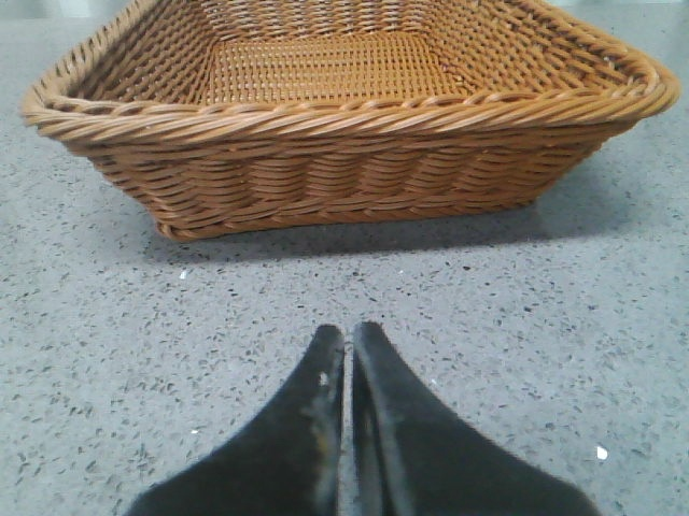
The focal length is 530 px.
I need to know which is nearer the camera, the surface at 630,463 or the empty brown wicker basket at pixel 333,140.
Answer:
The closer one is the surface at 630,463.
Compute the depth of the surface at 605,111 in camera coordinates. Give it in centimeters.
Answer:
That's 18.7 centimeters.
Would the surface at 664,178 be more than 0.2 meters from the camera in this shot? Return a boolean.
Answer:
True
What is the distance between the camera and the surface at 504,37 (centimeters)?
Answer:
I'd say 31.7 centimeters.
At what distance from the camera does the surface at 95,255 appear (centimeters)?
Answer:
I'd estimate 22.0 centimeters.
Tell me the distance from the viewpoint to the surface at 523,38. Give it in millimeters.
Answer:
Around 297 millimeters.
